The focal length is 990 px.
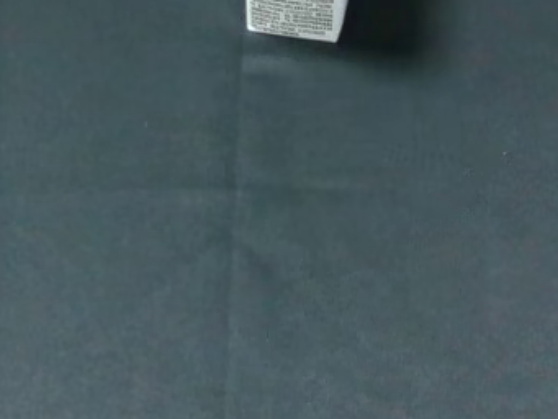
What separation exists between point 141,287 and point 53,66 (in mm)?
115

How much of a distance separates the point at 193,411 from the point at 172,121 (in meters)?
0.126

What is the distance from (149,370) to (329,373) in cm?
6.6

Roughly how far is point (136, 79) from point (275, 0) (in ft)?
0.226

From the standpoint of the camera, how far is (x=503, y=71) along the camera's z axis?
0.430m

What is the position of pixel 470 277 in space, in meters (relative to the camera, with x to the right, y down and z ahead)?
(0.073, 0.026, 0.382)

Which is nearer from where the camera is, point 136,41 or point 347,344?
point 347,344

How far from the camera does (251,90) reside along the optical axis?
425 mm

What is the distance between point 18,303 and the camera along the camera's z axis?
376 millimetres

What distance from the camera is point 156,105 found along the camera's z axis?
42.1 centimetres

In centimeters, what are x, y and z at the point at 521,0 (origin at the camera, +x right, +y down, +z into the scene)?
(10.9, -9.4, 45.0)

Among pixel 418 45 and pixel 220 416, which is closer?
pixel 220 416

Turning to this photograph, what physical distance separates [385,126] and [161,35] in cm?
10.9

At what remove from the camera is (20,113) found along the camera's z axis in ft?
1.376

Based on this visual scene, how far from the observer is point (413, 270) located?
38.3 cm

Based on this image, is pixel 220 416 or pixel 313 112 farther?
pixel 313 112

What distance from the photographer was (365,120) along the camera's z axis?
41.8 centimetres

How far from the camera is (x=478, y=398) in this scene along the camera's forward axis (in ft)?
1.178

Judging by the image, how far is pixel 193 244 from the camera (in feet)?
1.275

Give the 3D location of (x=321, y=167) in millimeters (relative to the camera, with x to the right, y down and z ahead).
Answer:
(17, -17, 406)

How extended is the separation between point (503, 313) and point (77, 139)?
0.607 ft
